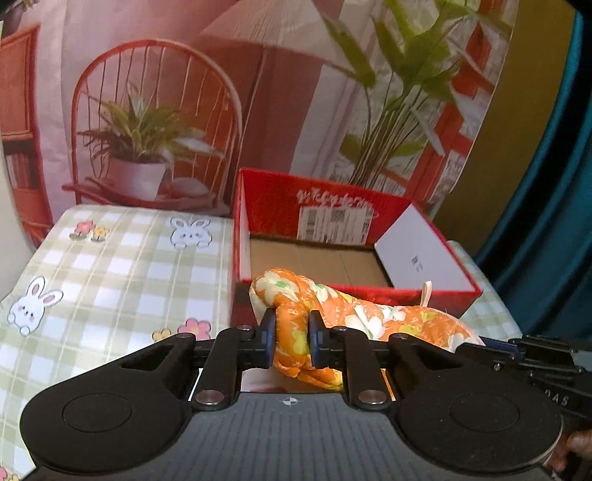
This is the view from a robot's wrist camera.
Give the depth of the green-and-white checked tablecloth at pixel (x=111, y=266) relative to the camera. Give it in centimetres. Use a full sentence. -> In this image, the depth of the green-and-white checked tablecloth at pixel (x=111, y=266) is roughly 33.8 centimetres.
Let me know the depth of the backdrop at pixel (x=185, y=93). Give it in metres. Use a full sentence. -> The camera sees the backdrop at pixel (x=185, y=93) at a depth of 0.412 metres.
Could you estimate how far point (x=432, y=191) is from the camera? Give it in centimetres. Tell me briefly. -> Measured from the camera, point (x=432, y=191) is 58.2 centimetres away.
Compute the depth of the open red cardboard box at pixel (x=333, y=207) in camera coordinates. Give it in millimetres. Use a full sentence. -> Looking through the camera, the open red cardboard box at pixel (x=333, y=207) is about 437 millimetres away.
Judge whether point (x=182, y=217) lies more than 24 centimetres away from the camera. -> yep
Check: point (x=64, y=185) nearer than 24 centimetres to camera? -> nope
